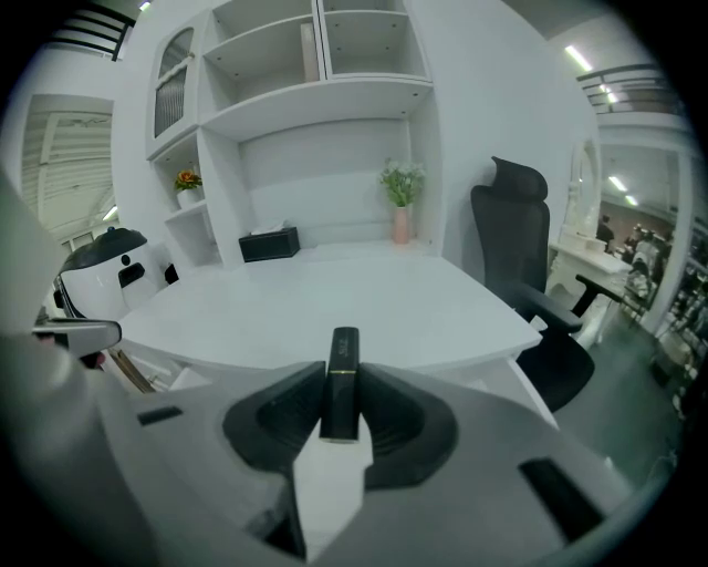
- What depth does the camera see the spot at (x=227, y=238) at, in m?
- About 0.503 m
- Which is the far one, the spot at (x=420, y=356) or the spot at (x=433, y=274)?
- The spot at (x=433, y=274)
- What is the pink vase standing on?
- The white desk
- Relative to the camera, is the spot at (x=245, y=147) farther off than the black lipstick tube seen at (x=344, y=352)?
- Yes
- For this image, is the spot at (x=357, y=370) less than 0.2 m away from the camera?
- Yes
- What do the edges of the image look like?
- Dark and curved, like a fisheye view
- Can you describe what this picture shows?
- A robot gripper holds a small black tube in front of a white desk with built-in shelves, flowers, a black box and a black office chair to the right.
